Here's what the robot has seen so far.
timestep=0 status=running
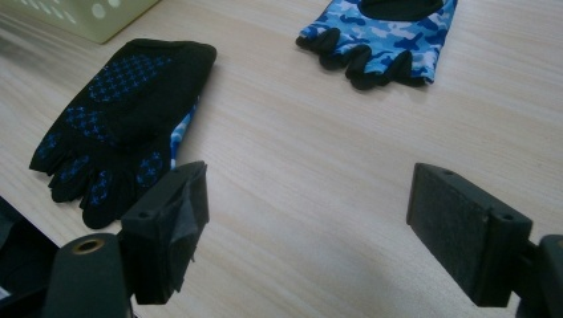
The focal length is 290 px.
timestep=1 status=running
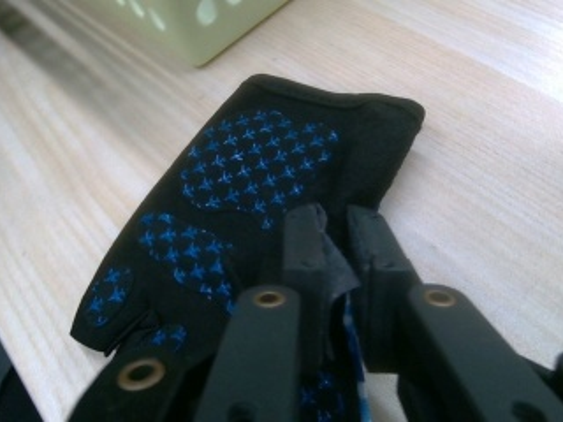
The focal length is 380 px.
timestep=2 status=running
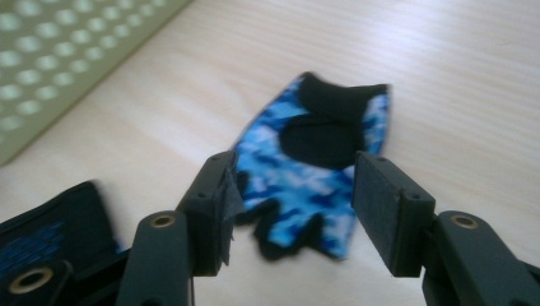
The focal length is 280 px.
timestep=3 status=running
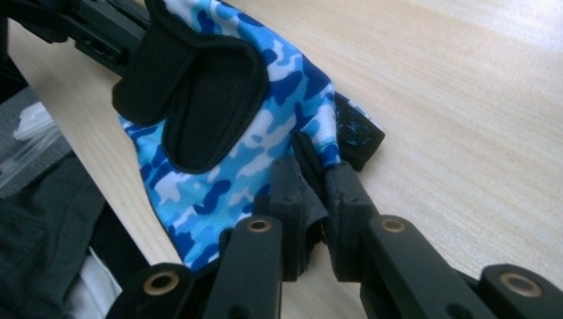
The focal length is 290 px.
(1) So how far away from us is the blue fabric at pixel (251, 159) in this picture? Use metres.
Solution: about 0.097 meters
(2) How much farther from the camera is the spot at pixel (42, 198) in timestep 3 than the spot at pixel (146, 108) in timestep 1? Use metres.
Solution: 0.106 meters
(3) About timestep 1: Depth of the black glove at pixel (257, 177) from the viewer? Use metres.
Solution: about 0.122 meters
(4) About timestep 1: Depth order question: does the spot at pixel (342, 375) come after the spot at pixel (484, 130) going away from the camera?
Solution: nope
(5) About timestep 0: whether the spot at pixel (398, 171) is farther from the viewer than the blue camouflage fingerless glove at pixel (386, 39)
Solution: nope
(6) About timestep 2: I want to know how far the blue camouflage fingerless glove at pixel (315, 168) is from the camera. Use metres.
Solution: about 0.160 meters
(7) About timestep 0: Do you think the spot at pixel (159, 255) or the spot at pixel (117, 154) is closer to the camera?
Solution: the spot at pixel (159, 255)
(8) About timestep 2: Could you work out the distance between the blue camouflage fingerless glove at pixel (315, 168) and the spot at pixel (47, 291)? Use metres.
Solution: about 0.129 meters
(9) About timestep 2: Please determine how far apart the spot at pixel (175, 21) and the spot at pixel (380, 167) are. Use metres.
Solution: about 0.249 meters
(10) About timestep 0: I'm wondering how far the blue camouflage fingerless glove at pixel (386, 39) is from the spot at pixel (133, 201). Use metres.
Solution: about 0.177 meters
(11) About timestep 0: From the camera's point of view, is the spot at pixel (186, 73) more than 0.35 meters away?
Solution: nope
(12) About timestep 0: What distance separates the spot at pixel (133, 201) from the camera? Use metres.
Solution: about 0.142 meters
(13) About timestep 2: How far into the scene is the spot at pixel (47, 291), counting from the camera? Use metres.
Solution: about 0.051 meters
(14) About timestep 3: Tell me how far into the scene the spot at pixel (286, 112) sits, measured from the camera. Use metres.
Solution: about 0.092 meters
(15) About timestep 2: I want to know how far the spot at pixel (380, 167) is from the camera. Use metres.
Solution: about 0.087 meters
